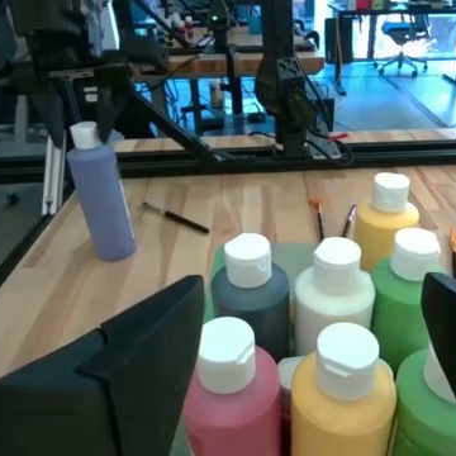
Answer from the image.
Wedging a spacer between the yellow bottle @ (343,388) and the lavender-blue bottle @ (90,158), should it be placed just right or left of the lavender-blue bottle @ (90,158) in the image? right
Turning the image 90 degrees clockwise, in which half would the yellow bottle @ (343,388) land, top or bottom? bottom
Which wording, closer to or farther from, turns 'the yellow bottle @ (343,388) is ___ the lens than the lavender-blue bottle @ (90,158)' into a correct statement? closer to
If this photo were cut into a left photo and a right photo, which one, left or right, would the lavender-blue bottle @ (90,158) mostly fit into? left
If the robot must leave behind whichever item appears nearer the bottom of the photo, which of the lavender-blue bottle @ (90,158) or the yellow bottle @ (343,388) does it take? the lavender-blue bottle
